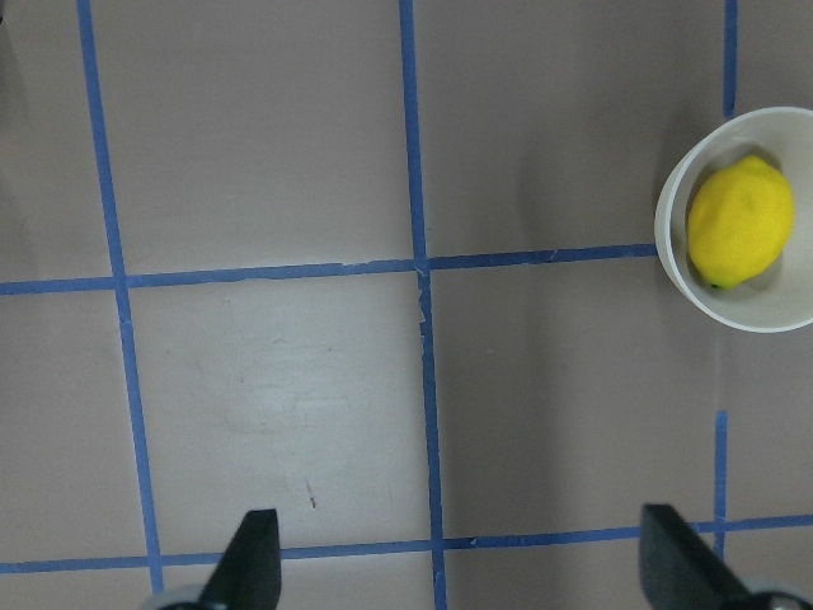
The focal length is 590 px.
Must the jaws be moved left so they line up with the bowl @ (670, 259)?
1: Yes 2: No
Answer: 2: No
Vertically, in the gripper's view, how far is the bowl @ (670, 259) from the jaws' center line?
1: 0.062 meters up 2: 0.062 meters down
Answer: 1: 0.062 meters up
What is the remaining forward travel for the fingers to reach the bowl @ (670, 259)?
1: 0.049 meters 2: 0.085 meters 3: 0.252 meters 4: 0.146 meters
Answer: 3: 0.252 meters
